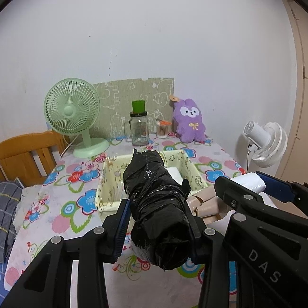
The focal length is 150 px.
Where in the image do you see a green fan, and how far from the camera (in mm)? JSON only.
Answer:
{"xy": [73, 119], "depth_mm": 439}

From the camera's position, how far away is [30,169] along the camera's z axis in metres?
0.69

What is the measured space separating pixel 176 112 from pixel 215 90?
0.28m

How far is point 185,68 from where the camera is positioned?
0.62 m

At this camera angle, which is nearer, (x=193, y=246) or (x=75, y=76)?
(x=193, y=246)

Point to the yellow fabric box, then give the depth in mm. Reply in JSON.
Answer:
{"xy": [104, 189], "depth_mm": 263}

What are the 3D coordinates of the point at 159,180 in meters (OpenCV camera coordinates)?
(0.004, 0.020, 0.106)

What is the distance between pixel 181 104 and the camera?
25.85 inches

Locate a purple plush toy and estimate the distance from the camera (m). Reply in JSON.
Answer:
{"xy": [190, 123], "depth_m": 0.620}

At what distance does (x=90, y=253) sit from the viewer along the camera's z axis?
52 mm

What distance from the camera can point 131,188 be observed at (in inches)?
4.51

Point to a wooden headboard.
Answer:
(21, 156)

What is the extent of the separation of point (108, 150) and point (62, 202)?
31.1 centimetres

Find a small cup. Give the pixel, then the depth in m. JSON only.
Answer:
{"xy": [163, 129], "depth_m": 0.667}

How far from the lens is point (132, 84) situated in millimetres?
629

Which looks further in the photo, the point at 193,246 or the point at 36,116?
the point at 36,116

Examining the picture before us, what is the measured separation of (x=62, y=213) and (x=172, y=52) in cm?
76.8

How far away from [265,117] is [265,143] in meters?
0.31

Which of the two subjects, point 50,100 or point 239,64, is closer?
point 50,100

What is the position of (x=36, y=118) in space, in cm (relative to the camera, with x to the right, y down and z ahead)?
(-63.7, -21.0, 59.4)

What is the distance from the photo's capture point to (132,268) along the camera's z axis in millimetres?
196

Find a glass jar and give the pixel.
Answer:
(139, 130)

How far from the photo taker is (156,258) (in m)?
0.06
